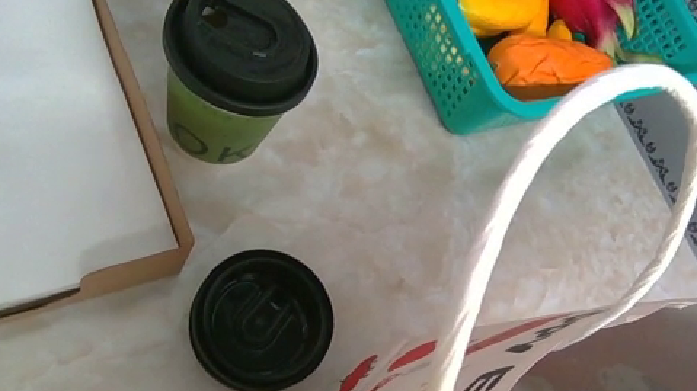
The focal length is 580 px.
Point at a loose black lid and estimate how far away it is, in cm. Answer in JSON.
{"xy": [261, 320], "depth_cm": 37.4}
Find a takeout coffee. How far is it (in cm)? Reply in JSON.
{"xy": [239, 69], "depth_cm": 31.5}
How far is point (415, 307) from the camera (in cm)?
45.8
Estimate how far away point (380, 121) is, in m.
0.507
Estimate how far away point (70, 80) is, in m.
0.357
